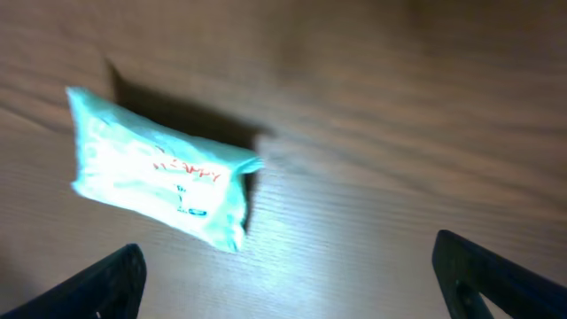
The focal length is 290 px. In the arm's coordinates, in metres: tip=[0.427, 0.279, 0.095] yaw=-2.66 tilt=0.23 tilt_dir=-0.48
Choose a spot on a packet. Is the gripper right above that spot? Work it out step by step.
Packet: pixel (159, 177)
Going straight down, the gripper lands at: (301, 175)
Error right in the image ≈ -0.081 m
Error up in the image ≈ 0.004 m
Image right, in the arm's axes = (cos(yaw), sin(yaw)) = (cos(-2.66), sin(-2.66)) = (-0.886, -0.463)
Image up, in the arm's axes = (-sin(yaw), cos(yaw)) = (0.463, -0.886)
Move = error right × image right + error up × image up = -0.081 × (-0.886, -0.463) + 0.004 × (0.463, -0.886) = (0.074, 0.034) m
Goal = tip + move = (0.427, 0.279) + (0.074, 0.034) = (0.501, 0.313) m
Distance to move = √(0.074² + 0.034²) = 0.081 m
Lined up (within 0.02 m)? 0.081 ≥ 0.02, so no
